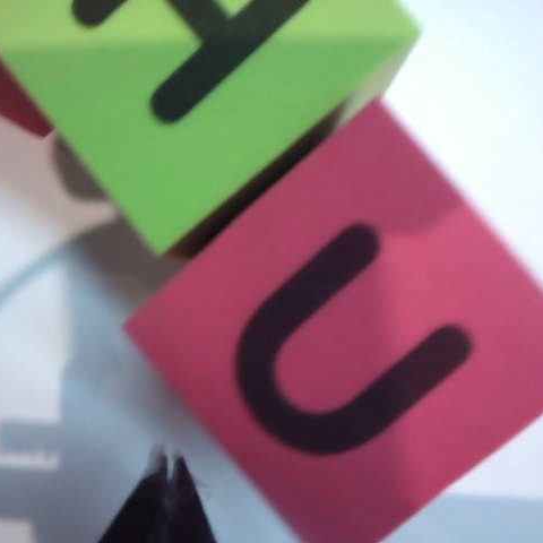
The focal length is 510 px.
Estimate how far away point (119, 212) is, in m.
0.130
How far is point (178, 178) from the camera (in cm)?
7.8
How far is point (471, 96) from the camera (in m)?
0.120
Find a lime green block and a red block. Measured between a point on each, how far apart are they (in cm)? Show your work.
Lime green block: at (95, 76), depth: about 7.9 cm
Red block: at (358, 338), depth: about 7.5 cm
Offset in the image plane: about 5.6 cm
Depth offset = 7.9 - 7.5 = 0.4 cm
Distance = sqrt(offset in the image plane^2 + depth offset^2) = sqrt(5.6^2 + 0.4^2) = 5.6 cm
